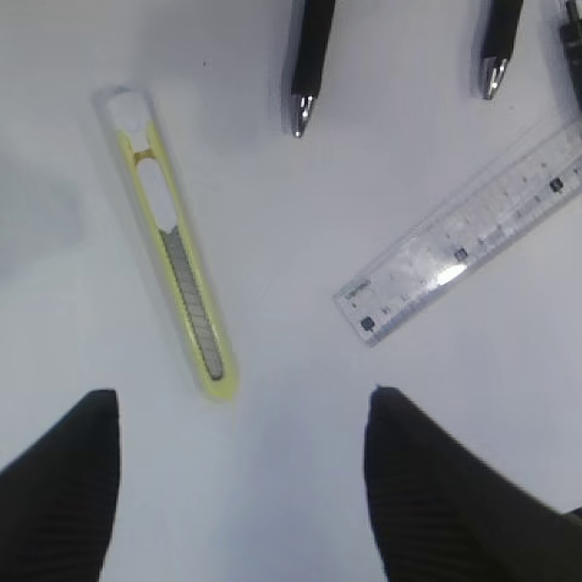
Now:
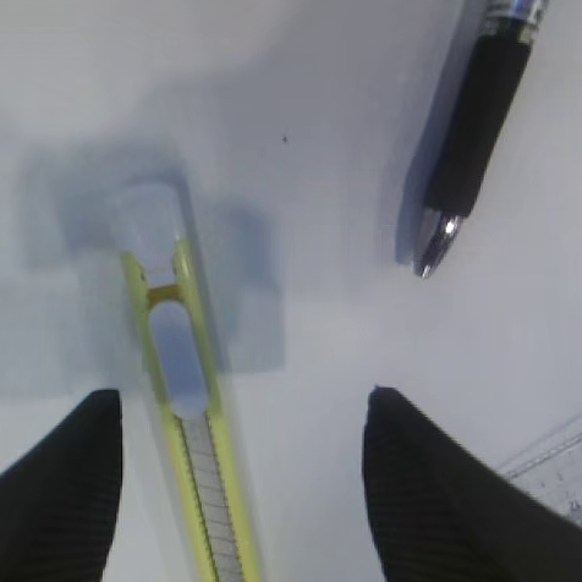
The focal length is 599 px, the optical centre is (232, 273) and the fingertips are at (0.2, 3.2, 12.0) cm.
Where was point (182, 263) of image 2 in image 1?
[152, 135]
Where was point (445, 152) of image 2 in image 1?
[298, 59]
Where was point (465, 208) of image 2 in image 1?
[313, 90]
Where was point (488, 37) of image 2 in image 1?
out of view
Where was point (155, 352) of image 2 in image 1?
[143, 190]
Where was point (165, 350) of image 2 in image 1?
[148, 187]
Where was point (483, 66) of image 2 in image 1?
[310, 6]
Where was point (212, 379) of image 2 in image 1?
[178, 206]
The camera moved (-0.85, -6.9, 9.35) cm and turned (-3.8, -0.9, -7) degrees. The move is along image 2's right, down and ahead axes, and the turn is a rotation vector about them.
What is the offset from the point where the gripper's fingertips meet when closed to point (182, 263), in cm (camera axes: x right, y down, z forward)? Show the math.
Match in image 1: (152, 135)
Lens distortion: small
Corrected for the turn = (152, 135) rotated by (3.8, 0.9, 7) degrees = (180, 84)
Disparity in y = 84 - 263 = -179 px
Pixels from centre = 84 - 273 = -189 px
Depth = (focal length * move down - pixels from centre * move ahead) / disparity = (599 * (-6.9) - (-189) * 9.35) / (-179) = (-4133.1 - (-1767.15)) / (-179) = -2365.95 / (-179) = 13.2 cm
Right of the camera = (x - centre x) * depth / focal length = (182 - 232) * 13.2 / 599 = -1.1 cm
Down from the camera = (y - centre y) * depth / focal length = (263 - 273) * 13.2 / 599 = -0.2 cm
Offset = (right, down, depth) - fingertips = (-1.1, -0.2, 13.2) - (0.2, 3.2, 12.0) = (-1.3, -3.4, 1.2) cm
Between the fingers? no
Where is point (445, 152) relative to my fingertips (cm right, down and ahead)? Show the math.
Match in image 1: (298, 59)
Lens distortion: small
Corrected for the turn = (298, 59) rotated by (3.8, 0.9, 7) degrees = (338, 23)
Disparity in y = 23 - 152 = -129 px
Pixels from centre = 23 - 273 = -250 px
Depth = (focal length * move down - pixels from centre * move ahead) / disparity = (599 * (-6.9) - (-250) * 9.35) / (-129) = (-4133.1 - (-2337.5)) / (-129) = -1795.6 / (-129) = 13.9 cm
Right of the camera = (x - centre x) * depth / focal length = (445 - 232) * 13.9 / 599 = 4.9 cm
Down from the camera = (y - centre y) * depth / focal length = (152 - 273) * 13.9 / 599 = -2.8 cm
Offset = (right, down, depth) - fingertips = (4.9, -2.8, 13.9) - (0.2, 3.2, 12.0) = (4.7, -6.0, 1.9) cm
Between the fingers? no
